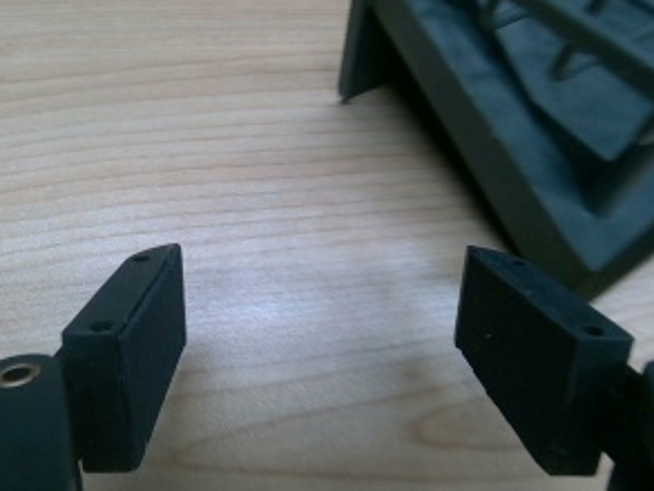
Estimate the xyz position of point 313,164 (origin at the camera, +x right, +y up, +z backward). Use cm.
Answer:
(-0.4, 2.4, -14.5)

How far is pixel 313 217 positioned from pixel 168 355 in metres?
0.063

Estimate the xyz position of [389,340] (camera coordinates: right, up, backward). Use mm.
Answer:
(15, -23, -119)

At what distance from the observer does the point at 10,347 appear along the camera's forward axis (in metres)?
0.105

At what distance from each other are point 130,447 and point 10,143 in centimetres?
11.2

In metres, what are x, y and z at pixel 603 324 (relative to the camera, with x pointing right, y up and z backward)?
(0.039, -0.011, -0.072)

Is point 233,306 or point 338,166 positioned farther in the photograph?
point 338,166

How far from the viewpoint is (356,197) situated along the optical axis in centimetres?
14.0

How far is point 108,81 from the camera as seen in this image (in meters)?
0.153

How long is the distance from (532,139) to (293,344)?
0.075 meters

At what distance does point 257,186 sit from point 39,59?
91 millimetres

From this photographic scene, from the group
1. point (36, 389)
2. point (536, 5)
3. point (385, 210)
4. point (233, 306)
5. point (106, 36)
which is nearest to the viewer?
point (36, 389)

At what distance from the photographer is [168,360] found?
0.084m

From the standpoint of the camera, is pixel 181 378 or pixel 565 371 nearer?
pixel 565 371

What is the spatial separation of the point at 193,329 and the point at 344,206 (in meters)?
0.054

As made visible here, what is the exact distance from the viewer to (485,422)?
11.2 centimetres

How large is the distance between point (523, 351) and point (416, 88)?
113 millimetres

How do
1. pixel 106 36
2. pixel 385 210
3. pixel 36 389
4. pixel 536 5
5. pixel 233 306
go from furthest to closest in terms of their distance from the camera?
pixel 106 36 > pixel 385 210 > pixel 233 306 > pixel 536 5 > pixel 36 389

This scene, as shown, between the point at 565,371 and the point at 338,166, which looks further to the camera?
the point at 338,166

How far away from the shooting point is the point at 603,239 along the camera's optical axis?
4.57 inches

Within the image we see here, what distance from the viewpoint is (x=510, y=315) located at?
0.083 metres

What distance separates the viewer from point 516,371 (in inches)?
3.22

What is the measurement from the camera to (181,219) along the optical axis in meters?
0.129
